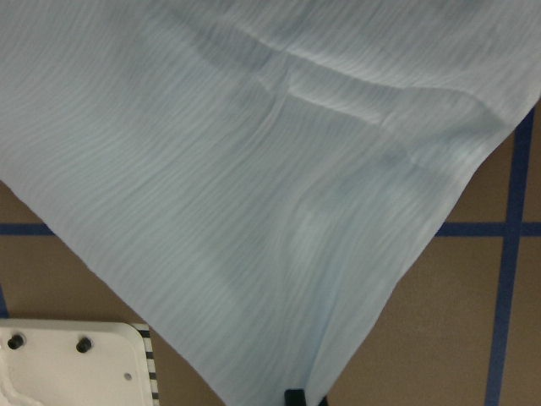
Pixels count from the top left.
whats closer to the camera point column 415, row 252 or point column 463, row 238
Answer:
point column 415, row 252
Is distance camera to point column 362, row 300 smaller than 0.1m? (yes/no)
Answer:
no
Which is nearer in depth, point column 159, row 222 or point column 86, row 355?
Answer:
point column 159, row 222
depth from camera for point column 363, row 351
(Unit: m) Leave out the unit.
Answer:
0.296
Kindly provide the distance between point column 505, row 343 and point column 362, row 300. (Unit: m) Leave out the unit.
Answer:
0.155
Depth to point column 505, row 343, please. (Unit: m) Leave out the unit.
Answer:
0.279
